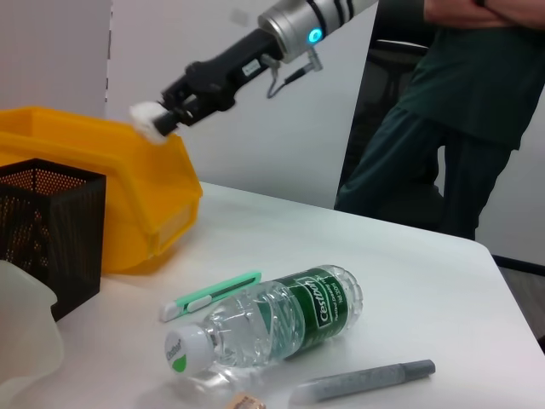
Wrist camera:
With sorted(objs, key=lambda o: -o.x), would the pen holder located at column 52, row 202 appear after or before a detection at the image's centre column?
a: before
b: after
b
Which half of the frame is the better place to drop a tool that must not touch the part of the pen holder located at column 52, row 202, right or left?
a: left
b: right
b
